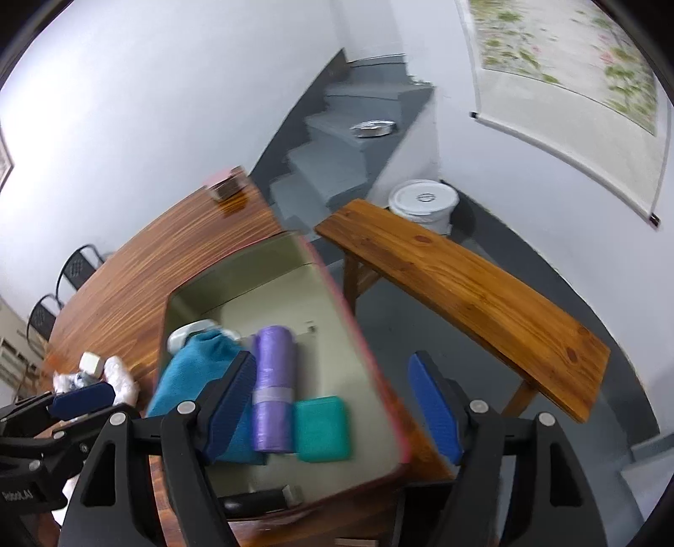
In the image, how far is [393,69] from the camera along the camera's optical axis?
3.348 ft

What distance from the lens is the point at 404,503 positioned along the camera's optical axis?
0.402 feet

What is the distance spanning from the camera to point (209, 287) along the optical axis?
0.917 ft

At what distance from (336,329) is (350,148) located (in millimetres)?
1150

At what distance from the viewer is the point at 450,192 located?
101.5 centimetres

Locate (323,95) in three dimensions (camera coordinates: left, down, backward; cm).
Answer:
(6.7, -139.8, -150.5)

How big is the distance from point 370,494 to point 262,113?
77.18 inches

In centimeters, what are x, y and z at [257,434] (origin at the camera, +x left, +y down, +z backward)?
(5.6, 10.9, -16.5)

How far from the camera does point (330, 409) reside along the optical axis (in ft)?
0.569

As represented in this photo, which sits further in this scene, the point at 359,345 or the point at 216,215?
the point at 216,215

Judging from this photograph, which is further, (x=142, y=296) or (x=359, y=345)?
(x=142, y=296)

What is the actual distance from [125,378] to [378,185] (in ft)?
3.979

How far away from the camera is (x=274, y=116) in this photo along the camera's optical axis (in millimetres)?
1503

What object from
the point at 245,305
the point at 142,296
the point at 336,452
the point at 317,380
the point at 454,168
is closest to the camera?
the point at 336,452

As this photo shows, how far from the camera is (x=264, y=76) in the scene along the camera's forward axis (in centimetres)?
126.4

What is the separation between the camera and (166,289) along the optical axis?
0.375 m

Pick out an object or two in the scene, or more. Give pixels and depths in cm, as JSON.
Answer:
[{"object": "purple roll", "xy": [273, 379], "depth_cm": 18.8}, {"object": "wooden bench", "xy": [463, 286], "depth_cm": 58.2}, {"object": "white bucket", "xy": [423, 202], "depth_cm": 102.5}]

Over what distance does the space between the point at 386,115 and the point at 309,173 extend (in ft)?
1.776
